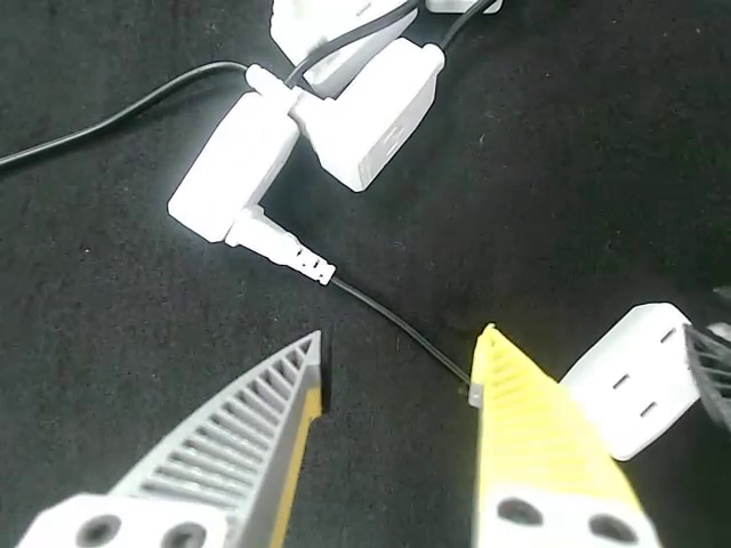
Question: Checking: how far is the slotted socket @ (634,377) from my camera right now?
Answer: 0.165 metres

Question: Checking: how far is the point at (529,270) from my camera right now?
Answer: 0.190 metres

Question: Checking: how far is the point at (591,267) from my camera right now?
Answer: 0.189 metres

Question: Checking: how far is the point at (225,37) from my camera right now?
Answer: 0.206 metres

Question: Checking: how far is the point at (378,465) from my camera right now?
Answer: 0.182 metres

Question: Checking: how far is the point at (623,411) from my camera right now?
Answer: 0.164 metres

